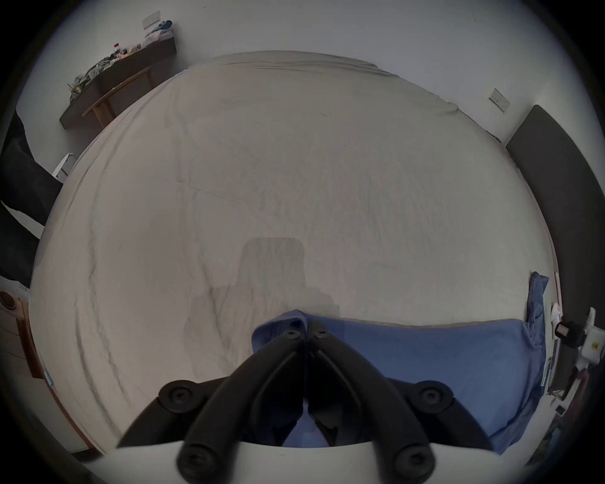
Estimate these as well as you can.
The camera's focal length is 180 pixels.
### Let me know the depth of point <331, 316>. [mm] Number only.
132

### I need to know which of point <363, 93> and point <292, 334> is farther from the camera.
point <363, 93>

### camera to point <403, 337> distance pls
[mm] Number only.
128

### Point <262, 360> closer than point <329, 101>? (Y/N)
Y

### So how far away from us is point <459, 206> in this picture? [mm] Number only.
199

